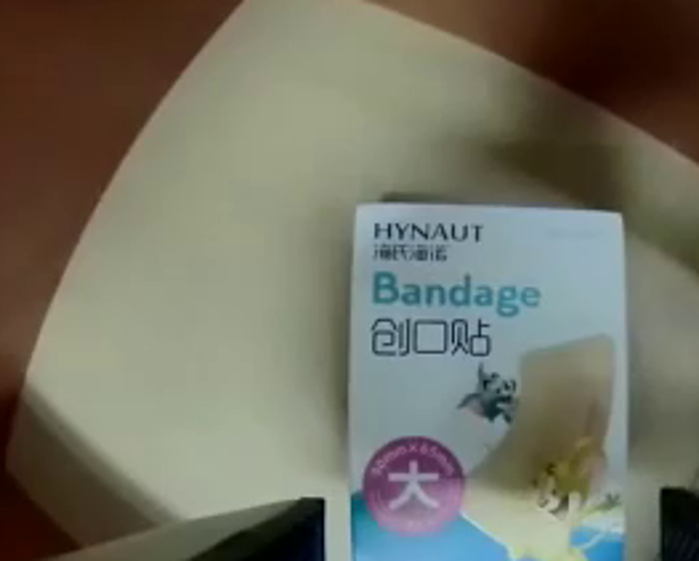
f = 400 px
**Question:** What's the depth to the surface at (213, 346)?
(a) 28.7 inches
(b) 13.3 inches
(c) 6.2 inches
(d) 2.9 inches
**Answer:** c

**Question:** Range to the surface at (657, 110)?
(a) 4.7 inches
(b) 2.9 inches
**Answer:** a

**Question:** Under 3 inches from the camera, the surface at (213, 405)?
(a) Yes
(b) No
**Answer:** b

